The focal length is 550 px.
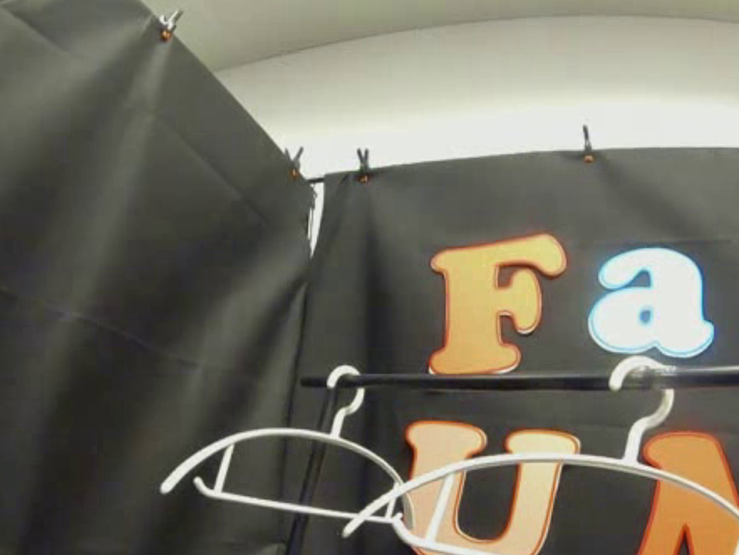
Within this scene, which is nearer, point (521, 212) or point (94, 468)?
point (94, 468)

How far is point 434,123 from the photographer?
213.6 cm

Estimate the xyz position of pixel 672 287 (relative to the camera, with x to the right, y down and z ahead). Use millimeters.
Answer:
(560, 2, 873)

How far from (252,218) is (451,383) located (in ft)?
2.431

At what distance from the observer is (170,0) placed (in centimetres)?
224.9

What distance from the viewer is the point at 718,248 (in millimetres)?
870

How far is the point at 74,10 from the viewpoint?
708 millimetres

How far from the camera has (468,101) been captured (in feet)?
6.994

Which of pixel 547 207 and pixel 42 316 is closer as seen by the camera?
pixel 42 316

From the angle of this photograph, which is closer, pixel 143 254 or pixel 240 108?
pixel 143 254

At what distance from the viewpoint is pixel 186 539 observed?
782 millimetres

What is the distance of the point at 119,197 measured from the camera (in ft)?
2.543

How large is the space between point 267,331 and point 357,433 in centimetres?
30.8

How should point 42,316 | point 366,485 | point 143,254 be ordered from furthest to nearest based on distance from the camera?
point 366,485 → point 143,254 → point 42,316

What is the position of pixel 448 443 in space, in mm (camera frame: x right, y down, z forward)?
(151, 336, 923)

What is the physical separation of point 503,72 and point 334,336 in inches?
65.44

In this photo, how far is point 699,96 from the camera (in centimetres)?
162.2

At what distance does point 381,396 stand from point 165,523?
49.6cm

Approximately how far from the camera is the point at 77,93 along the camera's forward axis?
708 millimetres

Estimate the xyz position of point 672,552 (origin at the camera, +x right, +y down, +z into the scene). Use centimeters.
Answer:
(50.7, 45.7, 64.3)

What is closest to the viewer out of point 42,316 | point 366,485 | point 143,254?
point 42,316

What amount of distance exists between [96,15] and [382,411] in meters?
1.003

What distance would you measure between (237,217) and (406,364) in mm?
481
